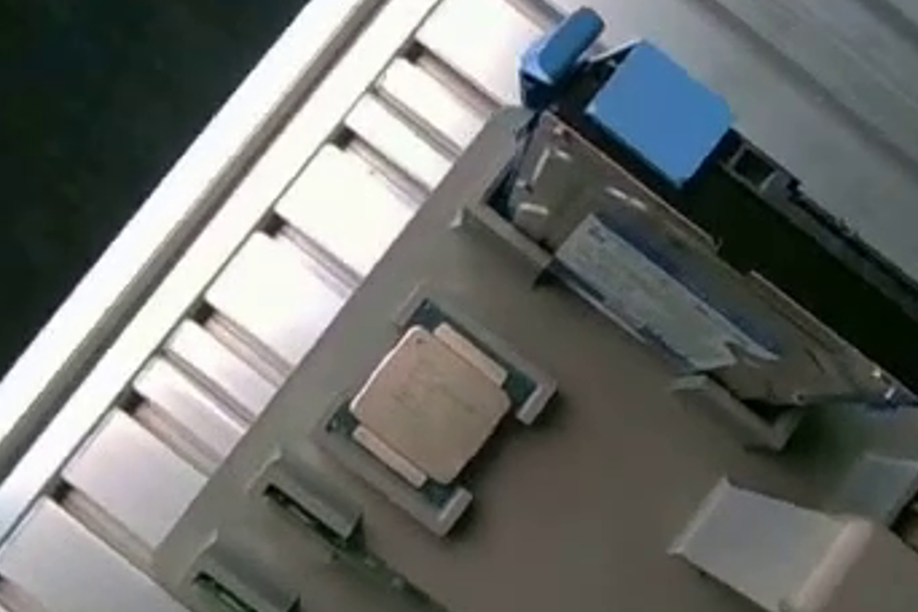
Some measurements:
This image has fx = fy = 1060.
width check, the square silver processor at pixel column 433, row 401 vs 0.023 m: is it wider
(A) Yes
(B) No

(A) Yes

